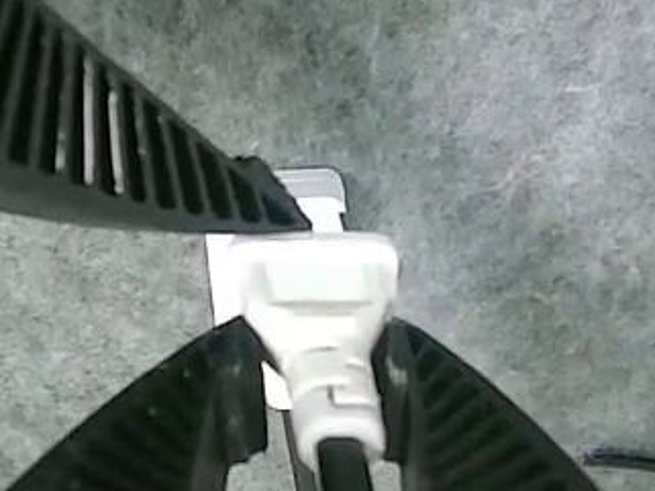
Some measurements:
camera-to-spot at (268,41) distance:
19.3 cm
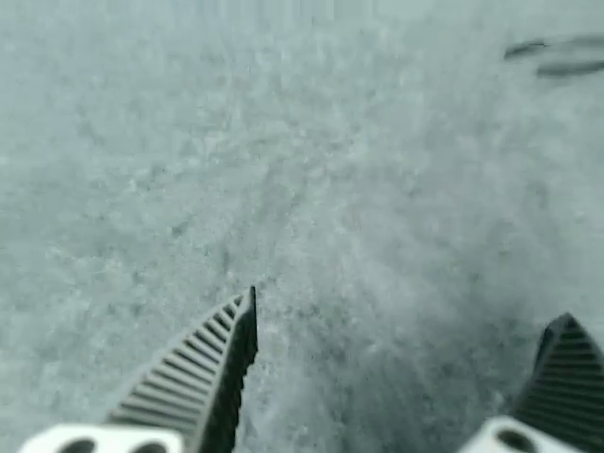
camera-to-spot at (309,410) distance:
16.3 cm
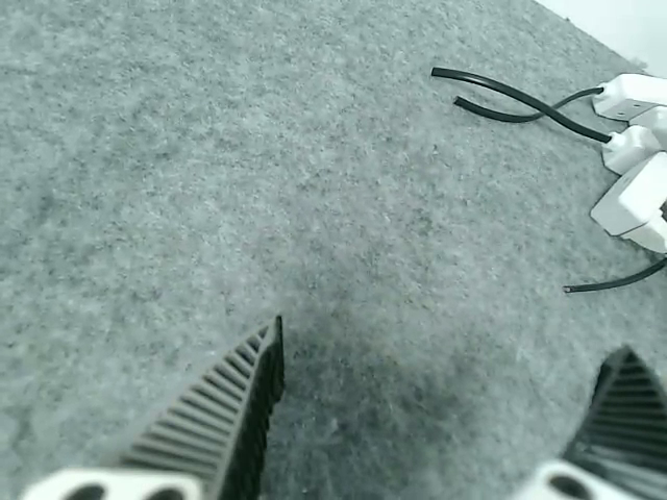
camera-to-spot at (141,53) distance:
20.8 cm
